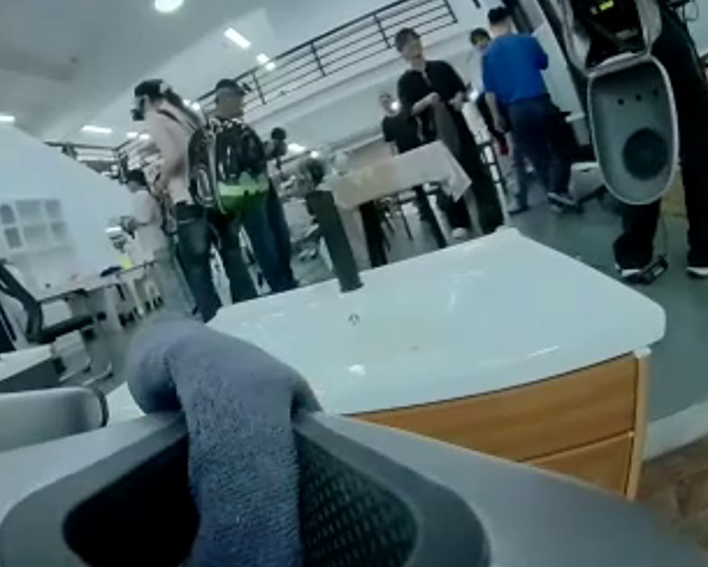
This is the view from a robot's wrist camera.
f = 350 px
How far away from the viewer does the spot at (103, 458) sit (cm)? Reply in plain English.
Roughly 6 centimetres.
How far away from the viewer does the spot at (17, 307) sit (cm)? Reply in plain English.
Roughly 173 centimetres.
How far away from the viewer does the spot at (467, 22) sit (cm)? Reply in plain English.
Roughly 488 centimetres.
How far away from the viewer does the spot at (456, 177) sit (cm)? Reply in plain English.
Roughly 173 centimetres.
